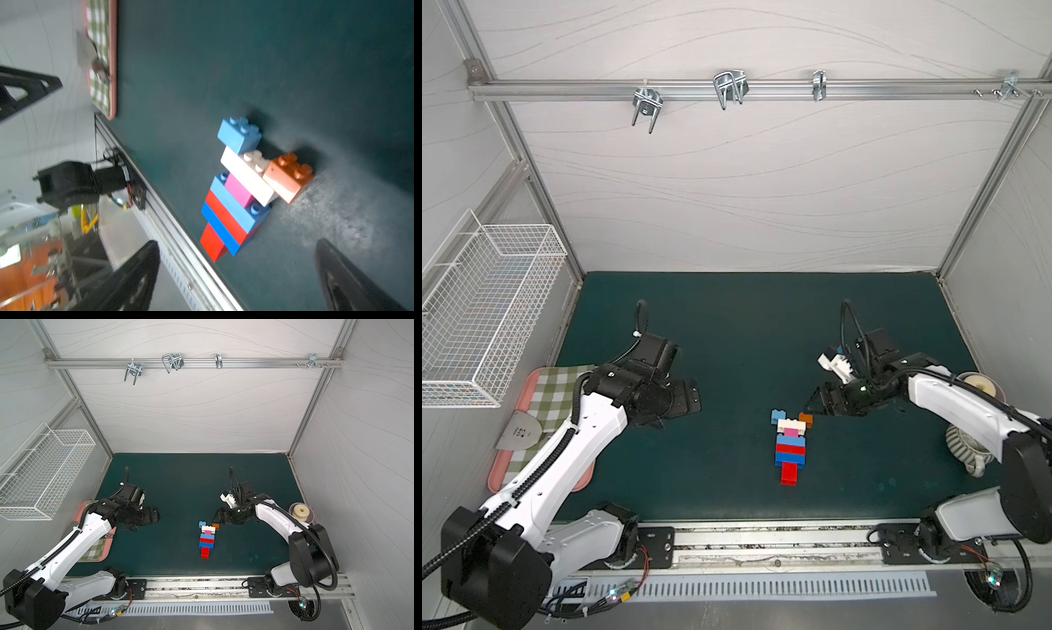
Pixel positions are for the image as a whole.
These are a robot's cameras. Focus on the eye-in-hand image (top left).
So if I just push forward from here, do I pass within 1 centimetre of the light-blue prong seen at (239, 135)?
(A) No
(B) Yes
(A)
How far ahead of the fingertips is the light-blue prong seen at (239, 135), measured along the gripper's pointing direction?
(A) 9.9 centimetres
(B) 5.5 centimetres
(A)
